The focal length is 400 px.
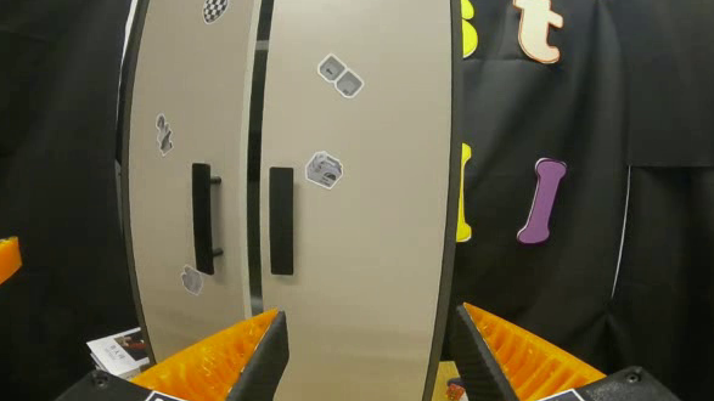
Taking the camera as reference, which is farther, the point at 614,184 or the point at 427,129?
the point at 614,184

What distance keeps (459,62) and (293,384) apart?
1.850ft

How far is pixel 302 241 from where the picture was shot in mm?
445

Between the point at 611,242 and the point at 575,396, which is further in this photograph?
the point at 611,242

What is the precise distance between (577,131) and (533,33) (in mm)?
363

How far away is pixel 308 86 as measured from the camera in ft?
1.356

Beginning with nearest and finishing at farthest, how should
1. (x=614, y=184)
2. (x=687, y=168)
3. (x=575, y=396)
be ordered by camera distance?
(x=575, y=396) < (x=687, y=168) < (x=614, y=184)

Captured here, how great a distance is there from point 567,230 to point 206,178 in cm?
104.5

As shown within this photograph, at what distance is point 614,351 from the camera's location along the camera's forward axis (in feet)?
3.392

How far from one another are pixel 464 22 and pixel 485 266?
2.592 ft

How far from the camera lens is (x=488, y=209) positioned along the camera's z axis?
1009 millimetres

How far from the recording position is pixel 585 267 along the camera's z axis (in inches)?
42.41

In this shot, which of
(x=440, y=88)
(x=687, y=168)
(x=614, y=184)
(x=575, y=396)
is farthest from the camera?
(x=614, y=184)

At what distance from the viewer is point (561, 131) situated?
983 millimetres

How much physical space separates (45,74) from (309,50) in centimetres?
89.3

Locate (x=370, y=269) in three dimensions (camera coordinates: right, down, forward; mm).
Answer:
(17, 98, 471)

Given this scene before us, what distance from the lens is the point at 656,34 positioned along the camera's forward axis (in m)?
0.791

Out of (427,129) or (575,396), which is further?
(427,129)

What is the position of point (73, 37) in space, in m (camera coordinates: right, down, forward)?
(-0.832, -0.511, 0.775)

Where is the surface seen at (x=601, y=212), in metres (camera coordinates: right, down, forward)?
(0.784, 0.060, 1.047)

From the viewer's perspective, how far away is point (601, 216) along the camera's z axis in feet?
3.444

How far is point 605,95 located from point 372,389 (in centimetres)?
114.1

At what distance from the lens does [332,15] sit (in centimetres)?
40.5
